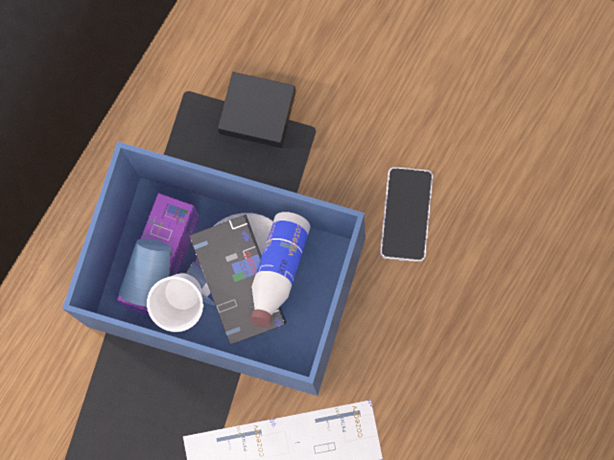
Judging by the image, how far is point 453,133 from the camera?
2761mm

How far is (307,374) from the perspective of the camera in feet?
8.857

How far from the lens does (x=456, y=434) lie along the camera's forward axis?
2.677 meters

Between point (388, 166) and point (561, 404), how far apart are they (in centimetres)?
46.3

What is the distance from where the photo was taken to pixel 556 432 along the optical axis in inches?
105.17

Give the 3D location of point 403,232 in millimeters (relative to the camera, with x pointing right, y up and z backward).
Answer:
(152, -4, -2728)

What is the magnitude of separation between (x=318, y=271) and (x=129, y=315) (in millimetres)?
306

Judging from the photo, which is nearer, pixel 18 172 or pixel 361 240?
pixel 361 240

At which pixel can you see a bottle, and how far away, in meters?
(278,265), 2.514 meters

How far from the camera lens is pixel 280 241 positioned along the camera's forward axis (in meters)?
2.536

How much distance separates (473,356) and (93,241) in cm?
61.9

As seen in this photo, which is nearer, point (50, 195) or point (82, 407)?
point (82, 407)

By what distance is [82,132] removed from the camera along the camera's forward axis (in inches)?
139.30

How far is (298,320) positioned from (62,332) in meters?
0.373

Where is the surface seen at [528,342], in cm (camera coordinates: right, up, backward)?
(34.4, -17.6, -269.7)

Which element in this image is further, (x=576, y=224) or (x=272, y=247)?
(x=576, y=224)

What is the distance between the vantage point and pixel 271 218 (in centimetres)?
274.5

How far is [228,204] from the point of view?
275.2 cm
